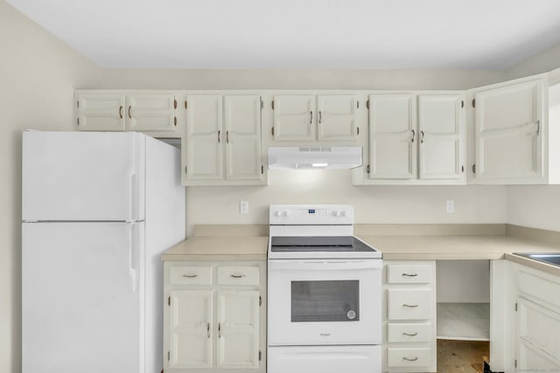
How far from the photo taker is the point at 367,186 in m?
2.78

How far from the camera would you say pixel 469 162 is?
241cm

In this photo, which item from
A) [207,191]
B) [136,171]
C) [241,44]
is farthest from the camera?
[207,191]

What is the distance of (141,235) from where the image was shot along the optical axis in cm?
179

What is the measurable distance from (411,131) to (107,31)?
2430 mm

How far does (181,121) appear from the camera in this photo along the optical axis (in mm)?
2416

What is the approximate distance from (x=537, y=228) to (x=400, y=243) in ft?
3.80

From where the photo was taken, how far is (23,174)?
1.73m

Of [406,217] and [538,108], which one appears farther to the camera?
[406,217]

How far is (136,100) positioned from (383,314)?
2.50 m

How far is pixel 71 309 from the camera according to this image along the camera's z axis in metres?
1.76

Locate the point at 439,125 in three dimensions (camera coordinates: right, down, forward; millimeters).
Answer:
(1311, -503, 2420)

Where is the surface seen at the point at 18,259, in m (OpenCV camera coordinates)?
(-1.62, 0.45, 1.83)

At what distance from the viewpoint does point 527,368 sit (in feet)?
6.19

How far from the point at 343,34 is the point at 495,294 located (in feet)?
6.96

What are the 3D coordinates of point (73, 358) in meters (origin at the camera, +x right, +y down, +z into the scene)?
(-1.24, 1.03, 1.76)

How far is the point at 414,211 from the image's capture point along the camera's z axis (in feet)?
9.07

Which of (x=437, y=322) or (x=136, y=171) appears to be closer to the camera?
(x=136, y=171)

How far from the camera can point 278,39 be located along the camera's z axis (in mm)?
2209

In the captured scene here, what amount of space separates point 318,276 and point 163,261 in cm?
110

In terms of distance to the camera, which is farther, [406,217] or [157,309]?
[406,217]

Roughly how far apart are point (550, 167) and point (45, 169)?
324cm

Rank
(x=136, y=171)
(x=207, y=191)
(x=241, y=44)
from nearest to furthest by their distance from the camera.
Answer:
(x=136, y=171) → (x=241, y=44) → (x=207, y=191)
